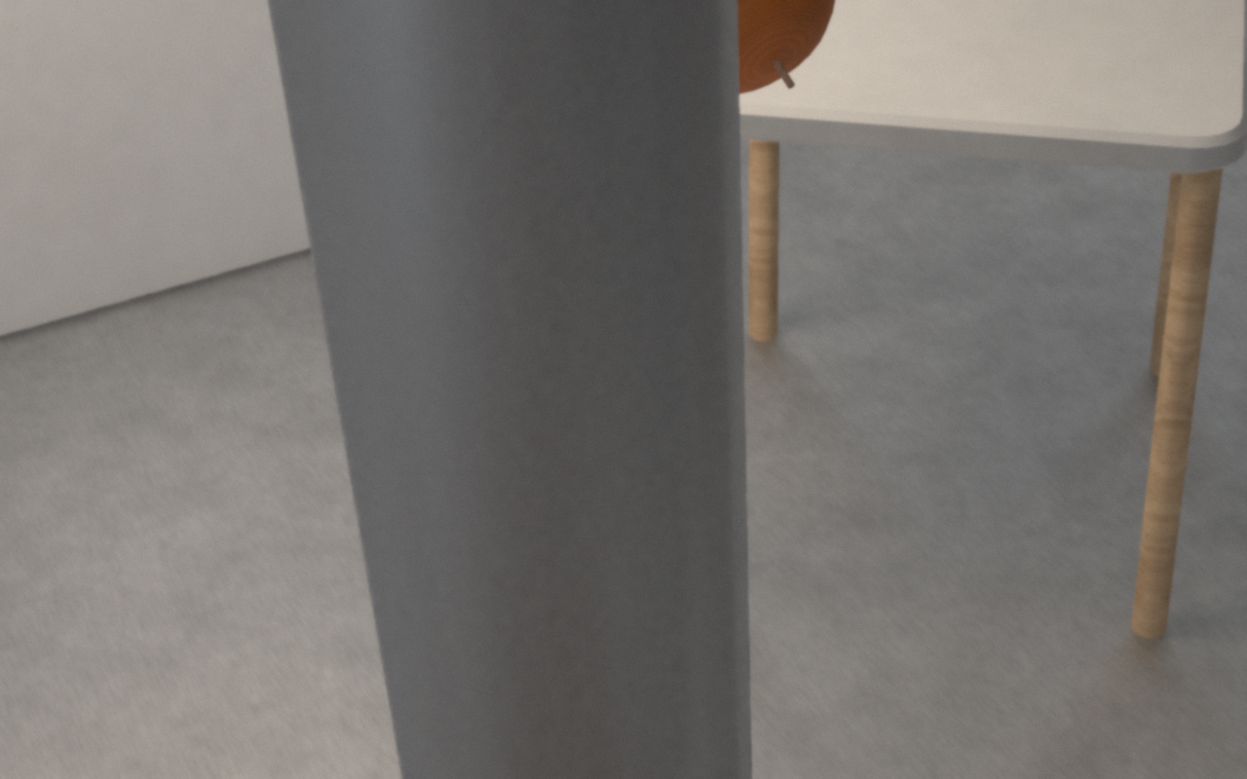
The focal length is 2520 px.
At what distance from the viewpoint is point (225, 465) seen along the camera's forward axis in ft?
7.443

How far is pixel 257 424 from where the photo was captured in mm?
2322

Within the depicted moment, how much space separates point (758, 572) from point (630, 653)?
5.567 ft

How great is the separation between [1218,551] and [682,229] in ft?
5.987

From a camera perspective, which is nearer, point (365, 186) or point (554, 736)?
point (365, 186)

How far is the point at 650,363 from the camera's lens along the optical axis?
0.389 m

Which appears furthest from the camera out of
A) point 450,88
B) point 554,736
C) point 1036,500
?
point 1036,500

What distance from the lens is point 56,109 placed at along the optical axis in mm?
2359

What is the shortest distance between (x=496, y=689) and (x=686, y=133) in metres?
0.116

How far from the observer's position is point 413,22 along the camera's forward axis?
340 mm

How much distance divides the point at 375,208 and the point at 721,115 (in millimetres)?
53

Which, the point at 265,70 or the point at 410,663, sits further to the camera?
the point at 265,70

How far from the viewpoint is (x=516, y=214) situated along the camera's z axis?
14.23 inches

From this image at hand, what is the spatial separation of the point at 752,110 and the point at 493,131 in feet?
4.920

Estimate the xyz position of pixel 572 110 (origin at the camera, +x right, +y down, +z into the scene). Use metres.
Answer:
(-0.007, -0.039, 0.351)

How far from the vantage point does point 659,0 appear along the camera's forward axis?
34.7 centimetres

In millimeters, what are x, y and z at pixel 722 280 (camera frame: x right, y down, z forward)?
(16, -17, 395)

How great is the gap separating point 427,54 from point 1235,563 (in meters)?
1.862

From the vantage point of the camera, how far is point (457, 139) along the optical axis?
35.2 cm

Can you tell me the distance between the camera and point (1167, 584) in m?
2.010

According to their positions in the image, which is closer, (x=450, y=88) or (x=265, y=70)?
(x=450, y=88)

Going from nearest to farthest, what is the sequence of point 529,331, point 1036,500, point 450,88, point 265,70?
point 450,88 → point 529,331 → point 1036,500 → point 265,70

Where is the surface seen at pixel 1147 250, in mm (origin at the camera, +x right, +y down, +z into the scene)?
(527, -140, 2530)
